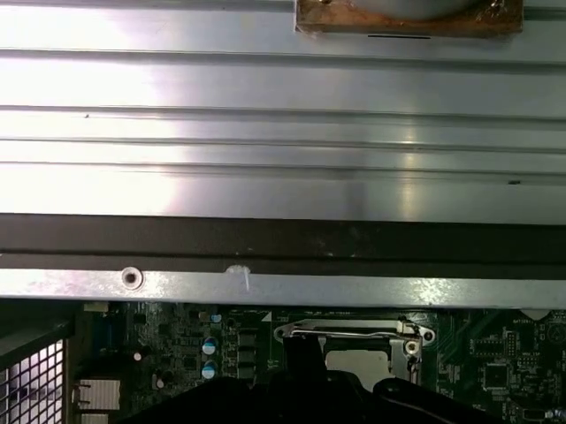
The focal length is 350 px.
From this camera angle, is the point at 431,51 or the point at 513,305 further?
the point at 431,51

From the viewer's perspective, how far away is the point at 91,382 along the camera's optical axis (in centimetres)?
19.3

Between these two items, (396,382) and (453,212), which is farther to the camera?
(453,212)

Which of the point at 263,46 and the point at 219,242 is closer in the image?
the point at 219,242

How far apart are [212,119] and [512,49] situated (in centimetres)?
21.9

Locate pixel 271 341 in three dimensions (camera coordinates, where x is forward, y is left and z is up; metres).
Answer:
(0.223, 0.006, -0.080)

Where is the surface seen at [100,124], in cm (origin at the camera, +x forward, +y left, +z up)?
(24.8, 12.9, 6.5)

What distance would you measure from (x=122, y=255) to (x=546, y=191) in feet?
0.96

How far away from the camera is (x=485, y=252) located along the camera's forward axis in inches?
2.92

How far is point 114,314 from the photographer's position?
0.22 metres

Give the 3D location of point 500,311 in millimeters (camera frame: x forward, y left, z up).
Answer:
(224, -141, -62)

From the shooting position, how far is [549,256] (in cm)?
7.5

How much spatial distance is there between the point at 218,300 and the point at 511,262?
0.207ft

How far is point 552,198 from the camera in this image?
0.25m

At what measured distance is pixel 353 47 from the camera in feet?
0.81

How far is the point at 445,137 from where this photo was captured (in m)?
0.25

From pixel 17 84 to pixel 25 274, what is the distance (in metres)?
0.24

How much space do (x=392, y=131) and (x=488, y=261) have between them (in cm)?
19.2

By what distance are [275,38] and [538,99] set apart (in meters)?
0.19

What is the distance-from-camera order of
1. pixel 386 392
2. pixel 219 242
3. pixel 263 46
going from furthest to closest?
pixel 263 46
pixel 386 392
pixel 219 242

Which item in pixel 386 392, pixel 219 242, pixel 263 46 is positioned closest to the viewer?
pixel 219 242

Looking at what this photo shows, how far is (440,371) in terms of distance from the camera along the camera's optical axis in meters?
0.22

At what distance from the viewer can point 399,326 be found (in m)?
0.22
